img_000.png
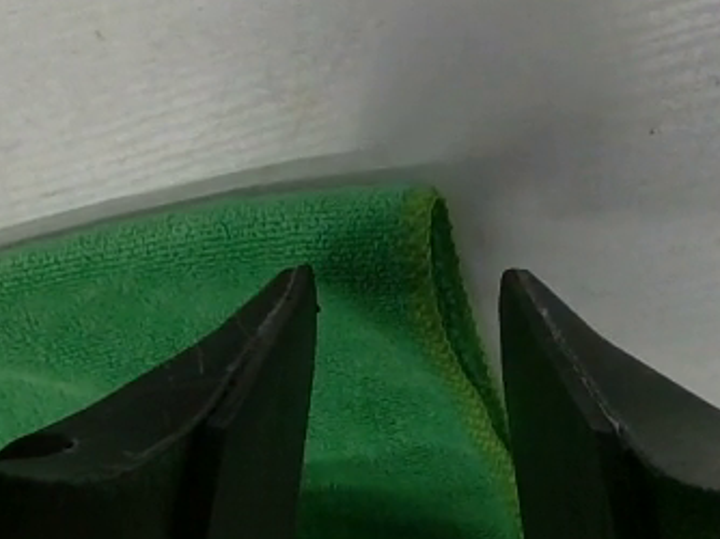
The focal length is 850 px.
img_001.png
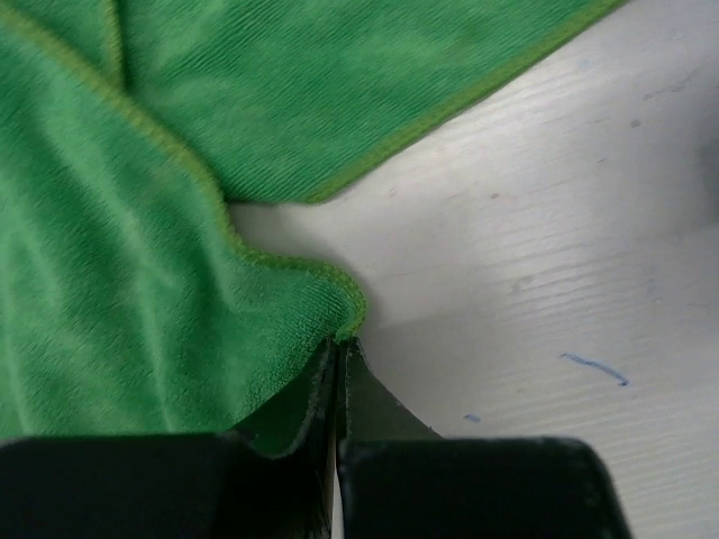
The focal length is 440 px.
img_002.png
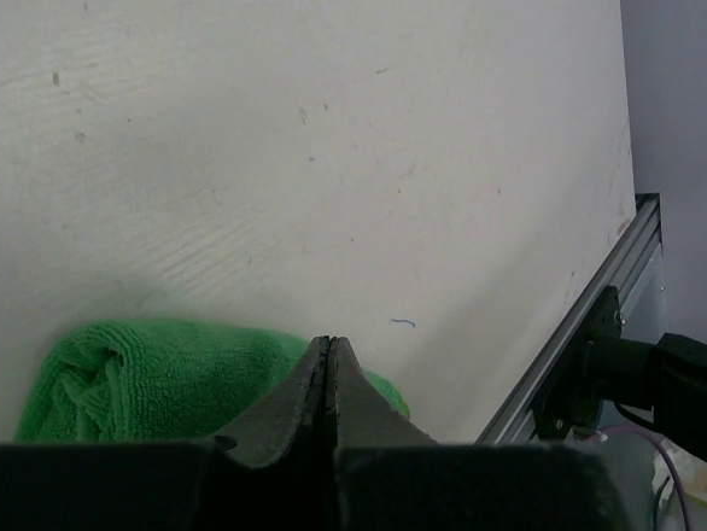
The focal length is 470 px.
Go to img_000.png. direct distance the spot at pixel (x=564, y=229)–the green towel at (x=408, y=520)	0.085 m
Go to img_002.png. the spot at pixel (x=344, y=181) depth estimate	0.243 m
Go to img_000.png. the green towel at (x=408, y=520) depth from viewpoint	0.207 m
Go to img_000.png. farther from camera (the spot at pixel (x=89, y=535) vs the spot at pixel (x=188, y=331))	the spot at pixel (x=188, y=331)
